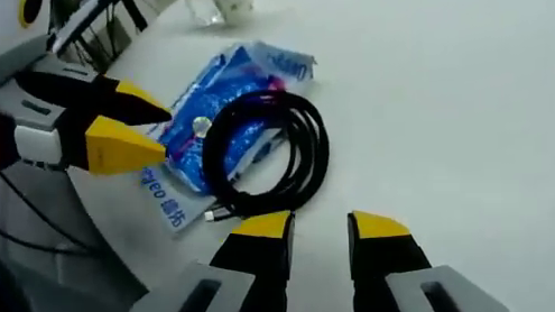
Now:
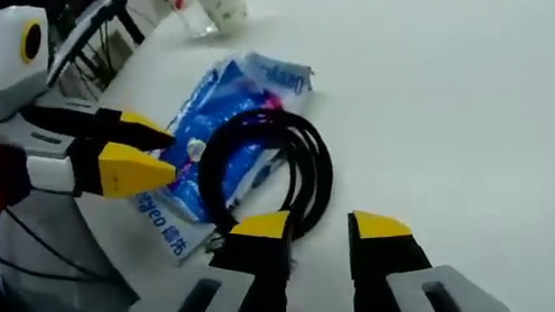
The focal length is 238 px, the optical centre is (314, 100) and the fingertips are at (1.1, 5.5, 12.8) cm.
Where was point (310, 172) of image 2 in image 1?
[308, 150]
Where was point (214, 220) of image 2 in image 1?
[215, 193]
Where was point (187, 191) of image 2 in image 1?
[189, 164]
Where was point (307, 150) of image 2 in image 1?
[307, 131]
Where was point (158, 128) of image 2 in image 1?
[157, 103]
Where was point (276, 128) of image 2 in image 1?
[279, 109]
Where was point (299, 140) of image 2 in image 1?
[300, 121]
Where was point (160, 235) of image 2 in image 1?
[159, 207]
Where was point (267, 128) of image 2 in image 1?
[270, 109]
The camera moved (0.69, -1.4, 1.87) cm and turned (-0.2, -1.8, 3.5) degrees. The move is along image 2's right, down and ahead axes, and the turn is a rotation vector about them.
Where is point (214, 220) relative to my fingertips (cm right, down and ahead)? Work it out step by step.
Match in image 1: (215, 193)
Lens distortion: too large to triangulate
Estimated depth: about 15.1 cm
Right of the camera: about -7.5 cm
Down from the camera: about 9.0 cm
Offset = (right, down, depth) - fingertips = (-7.5, 9.0, 15.1) - (1.1, 5.5, 12.8) = (-8.6, 3.5, 2.3) cm
Would closing now pinch that exact spot? no
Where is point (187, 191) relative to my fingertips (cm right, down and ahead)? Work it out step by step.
Match in image 1: (189, 164)
Lens distortion: too large to triangulate
Estimated depth: about 16.8 cm
Right of the camera: about -10.6 cm
Down from the camera: about 7.6 cm
Offset = (right, down, depth) - fingertips = (-10.6, 7.6, 16.8) - (1.1, 5.5, 12.8) = (-11.7, 2.1, 4.0) cm
Would closing now pinch that exact spot? no
